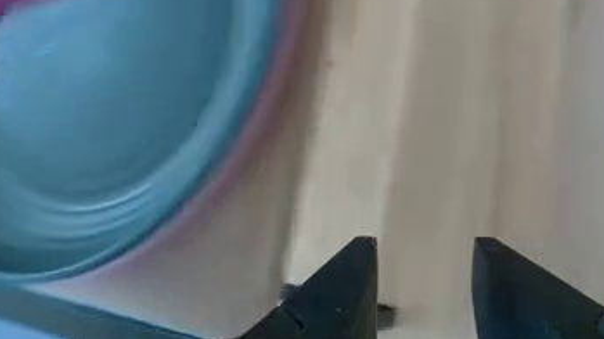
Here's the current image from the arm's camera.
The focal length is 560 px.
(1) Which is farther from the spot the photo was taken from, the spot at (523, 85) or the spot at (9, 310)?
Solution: The more distant is the spot at (523, 85).
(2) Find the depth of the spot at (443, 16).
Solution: I'd estimate 34.1 cm.
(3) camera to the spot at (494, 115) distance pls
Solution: Roughly 31.6 cm from the viewpoint.
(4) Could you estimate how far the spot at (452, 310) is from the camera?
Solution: Looks like 30.9 cm.
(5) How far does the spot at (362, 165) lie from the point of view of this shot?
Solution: I'd estimate 35.2 cm.
